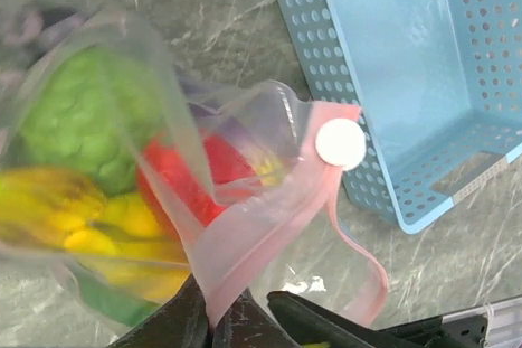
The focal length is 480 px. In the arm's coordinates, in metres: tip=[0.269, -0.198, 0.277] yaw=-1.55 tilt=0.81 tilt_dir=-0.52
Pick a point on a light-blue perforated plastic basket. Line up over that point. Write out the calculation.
Light-blue perforated plastic basket: pixel (408, 9)
Spot straight below the gripper: (72, 167)
Gap right in the image ≈ 0.326 m
Gap up in the image ≈ 0.145 m
Image right, in the arm's axes = (cos(yaw), sin(yaw)) = (cos(-1.55), sin(-1.55)) = (0.021, -1.000)
Image up, in the arm's axes = (-sin(yaw), cos(yaw)) = (1.000, 0.021)
Move = gap right · image right + gap up · image up = 0.326 · (0.021, -1.000) + 0.145 · (1.000, 0.021) = (0.152, -0.323) m
Goal = tip + move = (0.269, -0.198) + (0.152, -0.323) = (0.421, -0.521) m
Length of the move = √(0.152² + (-0.323)²) = 0.357 m
Lined up before moving (within 0.02 m)? 0.357 ≥ 0.02, so no
